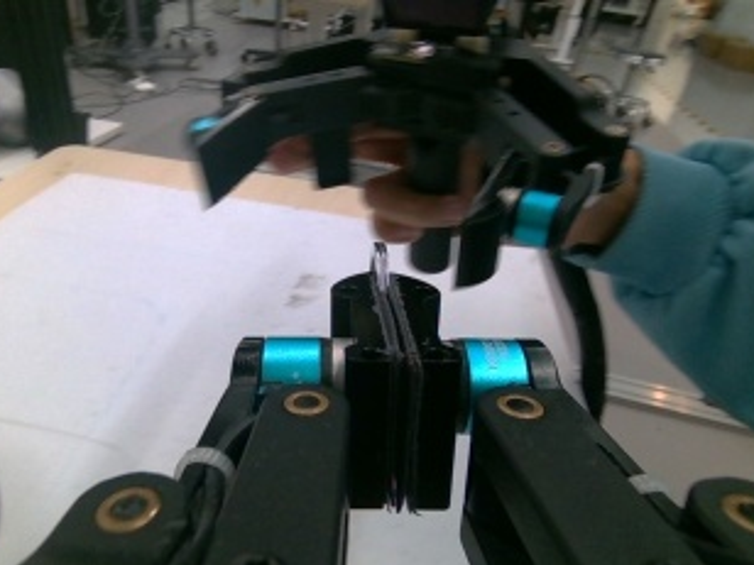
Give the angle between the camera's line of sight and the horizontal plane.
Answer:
32 degrees.
